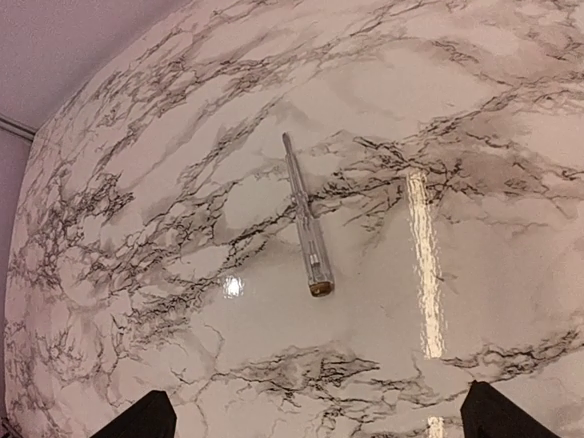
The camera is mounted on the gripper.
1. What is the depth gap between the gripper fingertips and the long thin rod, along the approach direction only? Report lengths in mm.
Something like 152 mm.
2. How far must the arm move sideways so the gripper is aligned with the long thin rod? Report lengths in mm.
It's 7 mm left.
